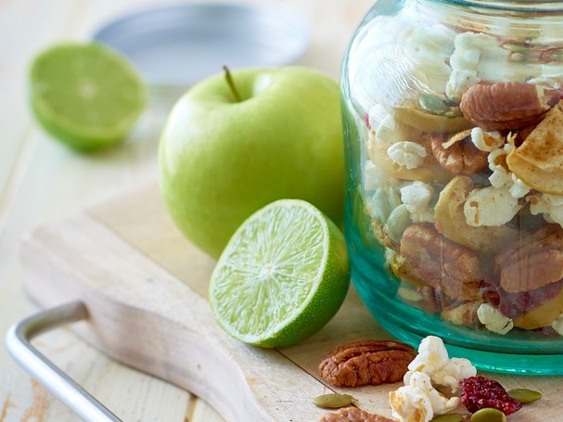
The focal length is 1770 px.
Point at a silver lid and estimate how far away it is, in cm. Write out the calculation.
Position in the image: (206, 39)
Edges: (93, 39), (308, 31)
Size in the image = √((308 − 93)² + (39 − 31)²) = 215 px
Physical size ≈ 11.7 cm
Depth = focal length × physical size ÷ size in the image = 1770 × 11.7 ÷ 215 = 96.3 cm
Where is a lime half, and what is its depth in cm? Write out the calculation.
Position in the image: (281, 275)
Edges: (235, 337), (324, 214)
Size in the image = √((324 − 235)² + (337 − 214)²) = 152 px
Physical size ≈ 5.4 cm
Depth = focal length × physical size ÷ size in the image = 1770 × 5.4 ÷ 152 = 62.9 cm
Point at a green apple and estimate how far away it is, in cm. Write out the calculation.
Position in the image: (249, 150)
Edges: (164, 198), (339, 100)
Size in the image = √((339 − 164)² + (198 − 100)²) = 201 px
Physical size ≈ 7.6 cm
Depth = focal length × physical size ÷ size in the image = 1770 × 7.6 ÷ 201 = 66.9 cm
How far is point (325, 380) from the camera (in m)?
0.610
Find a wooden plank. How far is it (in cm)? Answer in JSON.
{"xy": [230, 383], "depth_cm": 62.7}
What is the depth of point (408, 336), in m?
0.627
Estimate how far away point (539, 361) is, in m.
0.602
